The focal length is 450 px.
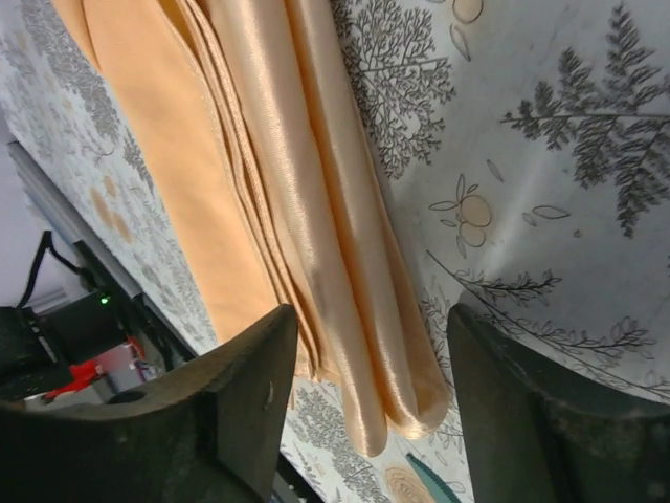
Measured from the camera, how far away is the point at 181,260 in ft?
1.067

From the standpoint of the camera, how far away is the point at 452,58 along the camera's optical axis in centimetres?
11.4

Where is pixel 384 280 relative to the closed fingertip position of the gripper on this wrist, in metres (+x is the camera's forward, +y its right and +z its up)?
(0.003, 0.004, 0.010)

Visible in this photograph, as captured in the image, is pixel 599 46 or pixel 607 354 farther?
pixel 607 354

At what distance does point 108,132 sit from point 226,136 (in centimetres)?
18.4

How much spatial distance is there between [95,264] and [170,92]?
0.367 meters

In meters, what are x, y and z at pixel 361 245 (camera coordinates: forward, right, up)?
(0.148, 0.009, 0.002)

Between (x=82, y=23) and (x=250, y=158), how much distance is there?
121 mm

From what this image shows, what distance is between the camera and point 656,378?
106 mm

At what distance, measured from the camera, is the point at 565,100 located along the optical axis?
0.097 m

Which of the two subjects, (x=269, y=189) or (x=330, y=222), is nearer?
(x=330, y=222)

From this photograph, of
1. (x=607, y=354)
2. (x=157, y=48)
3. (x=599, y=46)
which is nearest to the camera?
(x=599, y=46)

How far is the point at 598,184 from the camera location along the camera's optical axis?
99 millimetres

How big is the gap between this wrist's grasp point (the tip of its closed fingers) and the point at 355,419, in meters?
0.042

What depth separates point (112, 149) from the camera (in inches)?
13.11

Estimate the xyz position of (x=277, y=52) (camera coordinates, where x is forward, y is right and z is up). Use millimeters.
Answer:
(133, -16, 57)

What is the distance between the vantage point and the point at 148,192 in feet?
1.040

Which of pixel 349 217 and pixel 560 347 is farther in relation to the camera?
pixel 349 217

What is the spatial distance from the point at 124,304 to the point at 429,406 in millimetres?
404

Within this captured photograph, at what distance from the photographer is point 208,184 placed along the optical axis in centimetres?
22.6

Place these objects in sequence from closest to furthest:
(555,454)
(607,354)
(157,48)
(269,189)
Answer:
1. (555,454)
2. (607,354)
3. (269,189)
4. (157,48)

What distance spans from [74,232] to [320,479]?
0.417m

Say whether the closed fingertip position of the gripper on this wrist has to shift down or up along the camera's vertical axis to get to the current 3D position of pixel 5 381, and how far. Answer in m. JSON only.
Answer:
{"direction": "down", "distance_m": 0.094}

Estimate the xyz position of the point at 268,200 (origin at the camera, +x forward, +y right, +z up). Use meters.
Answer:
(0.171, -0.024, 0.019)

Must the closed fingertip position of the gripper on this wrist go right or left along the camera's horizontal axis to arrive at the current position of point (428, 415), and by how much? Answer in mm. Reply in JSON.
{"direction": "right", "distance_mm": 22}

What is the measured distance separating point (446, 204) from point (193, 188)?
0.144m

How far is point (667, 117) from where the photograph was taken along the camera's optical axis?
8.4 cm
